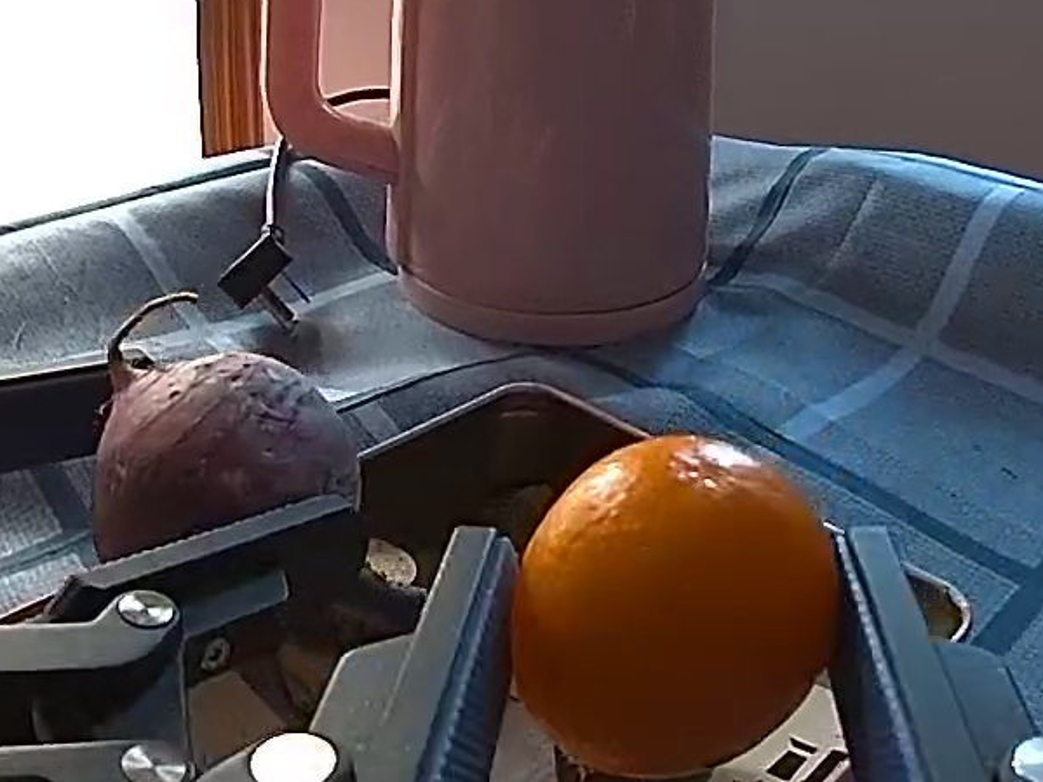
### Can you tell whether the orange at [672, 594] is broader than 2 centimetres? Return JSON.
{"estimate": true}

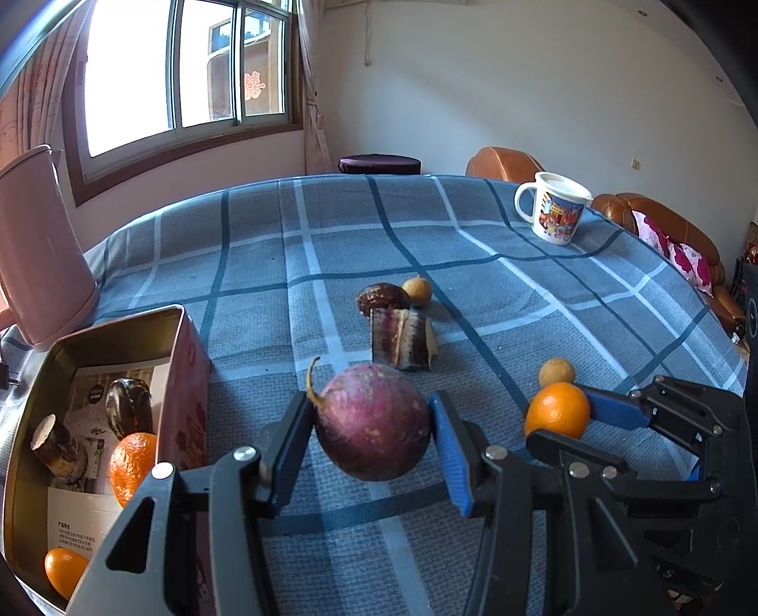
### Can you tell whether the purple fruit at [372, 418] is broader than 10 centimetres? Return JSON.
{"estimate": false}

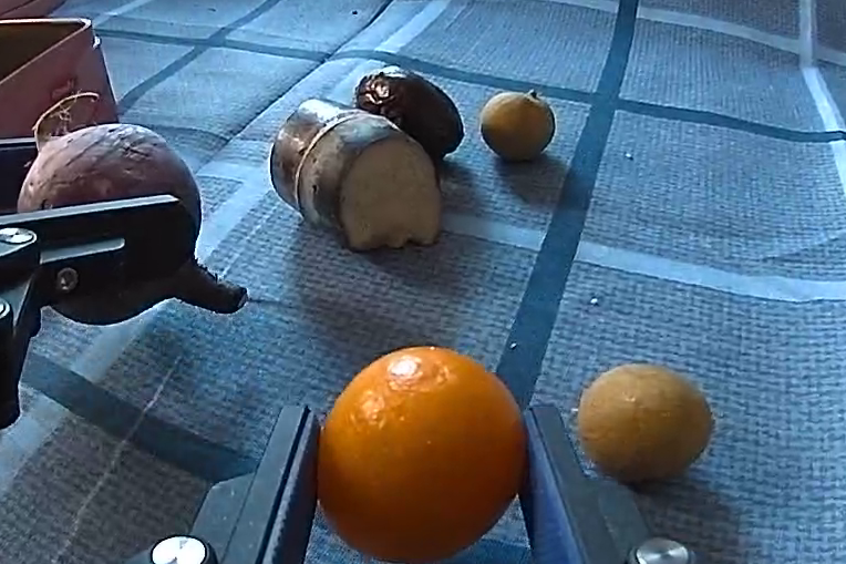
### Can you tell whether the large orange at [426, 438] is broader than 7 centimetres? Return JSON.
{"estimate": false}

